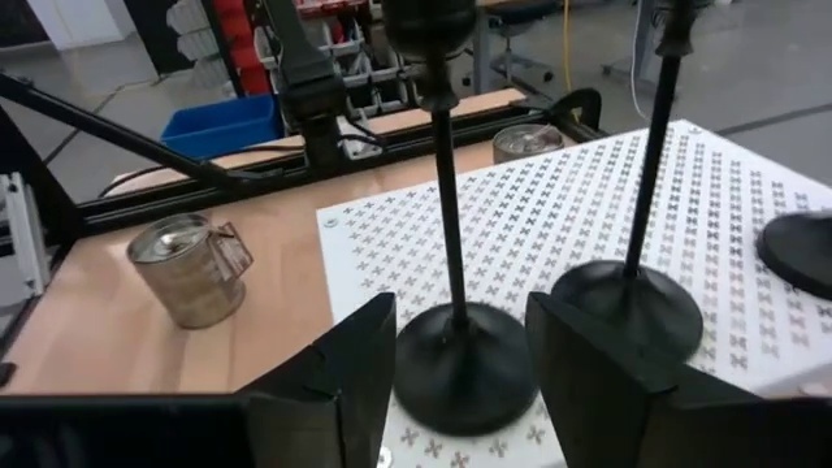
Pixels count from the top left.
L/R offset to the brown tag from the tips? 19.4 centimeters to the left
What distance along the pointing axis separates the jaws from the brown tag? 28.6 centimeters
